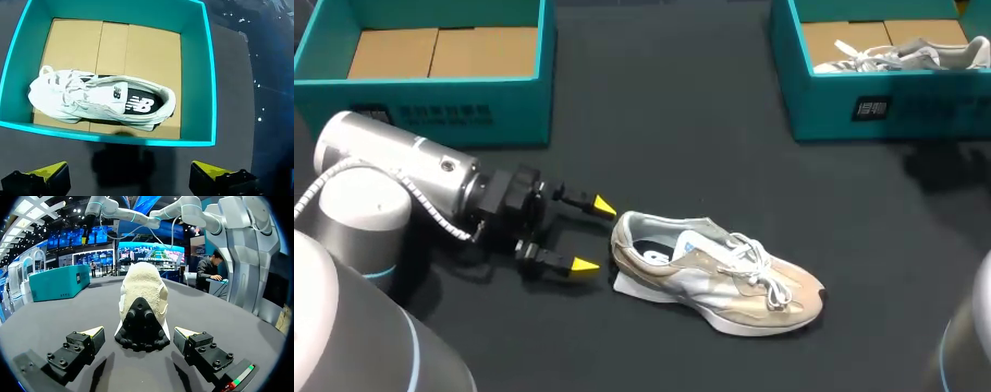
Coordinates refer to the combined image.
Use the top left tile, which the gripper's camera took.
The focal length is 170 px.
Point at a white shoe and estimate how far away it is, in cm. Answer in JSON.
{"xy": [98, 100], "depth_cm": 27.9}
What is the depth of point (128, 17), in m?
0.385
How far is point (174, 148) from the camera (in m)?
0.385
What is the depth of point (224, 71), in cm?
43.8
